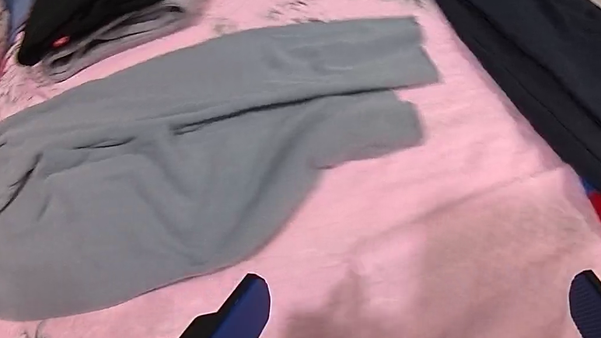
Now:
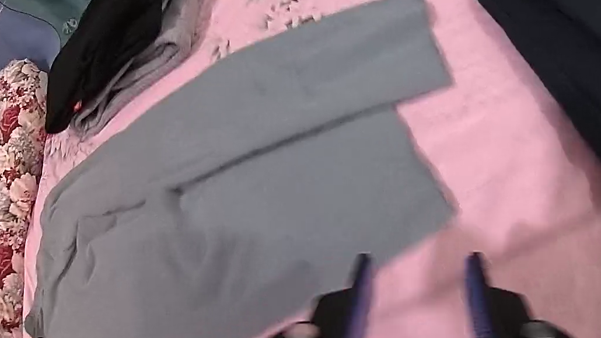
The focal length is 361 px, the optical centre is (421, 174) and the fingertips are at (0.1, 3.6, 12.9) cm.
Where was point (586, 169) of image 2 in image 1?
[537, 147]
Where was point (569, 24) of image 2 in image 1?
[526, 59]
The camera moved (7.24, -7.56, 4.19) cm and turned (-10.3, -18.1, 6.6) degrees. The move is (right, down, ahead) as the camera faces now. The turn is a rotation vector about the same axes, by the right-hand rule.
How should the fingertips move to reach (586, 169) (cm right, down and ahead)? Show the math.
In image 1: (537, 147)
Lens distortion: significant, but it mostly cancels in the depth
With the camera's turn undone = (537, 147) rotated by (10.3, 18.1, -6.6) degrees = (681, 45)
Parallax in y = 45 - 169 = -124 px
Pixels from centre = 45 - 174 = -129 px
Depth = (focal length · move down - pixels from centre · move ahead) / parallax = (361 · (-7.56) - (-129) · 4.19) / (-124) = (-2729.16 - (-540.51)) / (-124) = -2188.65 / (-124) = 17.7 cm
Right of the camera ≈ 8.7 cm
Down from the camera ≈ -0.2 cm
From the fingertips = (right, down, depth) - fingertips = (8.7, -0.2, 17.7) - (0.1, 3.6, 12.9) = (8.6, -3.8, 4.8) cm
Would closing now pinch that exact spot? no
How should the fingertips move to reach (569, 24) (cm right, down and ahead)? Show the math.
In image 1: (526, 59)
Lens distortion: too large to triangulate
Depth ≈ 19.1 cm
Right of the camera ≈ 9.0 cm
Down from the camera ≈ -9.0 cm
From the fingertips = (right, down, depth) - fingertips = (9.0, -9.0, 19.1) - (0.1, 3.6, 12.9) = (8.9, -12.6, 6.2) cm
Would closing now pinch that exact spot? no
